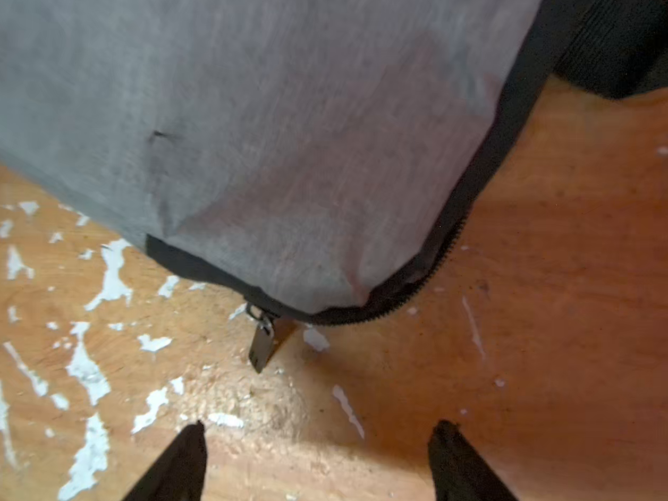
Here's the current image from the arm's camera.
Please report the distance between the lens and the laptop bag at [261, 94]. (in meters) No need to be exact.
Approximately 0.09 m.
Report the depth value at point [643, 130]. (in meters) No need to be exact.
0.11 m or so.
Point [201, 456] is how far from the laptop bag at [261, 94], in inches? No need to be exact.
About 4 in.
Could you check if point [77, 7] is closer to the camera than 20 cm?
Yep.
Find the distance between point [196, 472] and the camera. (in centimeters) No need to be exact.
That's 9 cm.
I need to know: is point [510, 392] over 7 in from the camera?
Nope.
